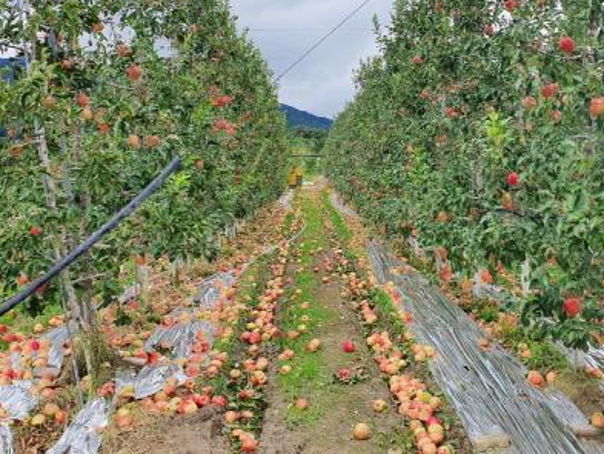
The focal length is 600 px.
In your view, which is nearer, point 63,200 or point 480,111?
point 63,200

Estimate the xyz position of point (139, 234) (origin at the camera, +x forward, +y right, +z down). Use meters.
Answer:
(5.86, -1.56, 0.07)

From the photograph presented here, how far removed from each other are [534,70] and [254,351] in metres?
4.79

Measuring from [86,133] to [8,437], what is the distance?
313 centimetres

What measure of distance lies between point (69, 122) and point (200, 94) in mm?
5716

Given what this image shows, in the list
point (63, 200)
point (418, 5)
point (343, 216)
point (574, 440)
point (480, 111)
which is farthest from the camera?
point (343, 216)

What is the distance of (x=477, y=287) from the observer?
985cm

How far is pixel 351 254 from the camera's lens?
14948 mm

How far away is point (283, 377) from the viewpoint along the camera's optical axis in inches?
274

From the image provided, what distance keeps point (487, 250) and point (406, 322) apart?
3351mm

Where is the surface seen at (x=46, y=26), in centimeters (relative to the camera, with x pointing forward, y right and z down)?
(551, -233, -183)

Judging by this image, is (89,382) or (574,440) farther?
(89,382)

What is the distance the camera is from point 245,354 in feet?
25.3

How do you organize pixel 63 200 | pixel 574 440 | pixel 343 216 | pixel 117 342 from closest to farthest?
1. pixel 574 440
2. pixel 63 200
3. pixel 117 342
4. pixel 343 216

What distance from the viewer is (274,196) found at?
28.9 m

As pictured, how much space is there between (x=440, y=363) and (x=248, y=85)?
12987mm

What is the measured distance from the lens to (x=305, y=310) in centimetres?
970

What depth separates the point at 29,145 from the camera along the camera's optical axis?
565cm

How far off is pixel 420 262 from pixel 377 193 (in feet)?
14.5

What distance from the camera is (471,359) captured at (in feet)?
22.9

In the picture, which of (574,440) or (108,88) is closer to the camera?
(574,440)

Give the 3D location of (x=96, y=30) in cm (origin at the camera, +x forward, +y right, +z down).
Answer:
(582, -200, -191)

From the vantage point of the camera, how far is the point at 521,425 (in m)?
5.23
